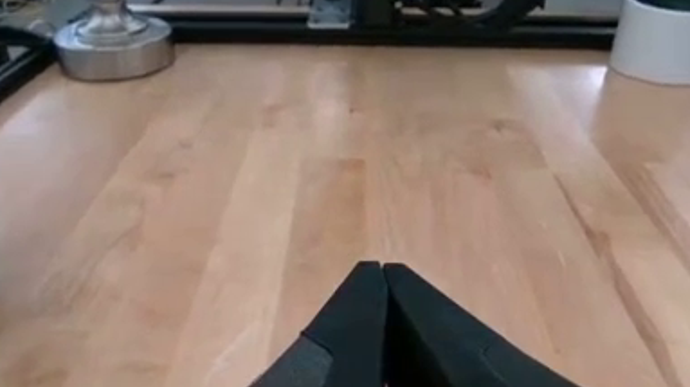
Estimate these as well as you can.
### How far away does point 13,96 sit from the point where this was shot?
55.0cm, roughly.

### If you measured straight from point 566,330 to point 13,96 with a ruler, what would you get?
~52.7cm

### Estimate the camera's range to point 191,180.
About 42.1cm.

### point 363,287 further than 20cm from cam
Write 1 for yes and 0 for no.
0

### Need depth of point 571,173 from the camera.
It's roughly 43.8cm from the lens.

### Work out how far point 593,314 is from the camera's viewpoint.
Around 31.0cm.

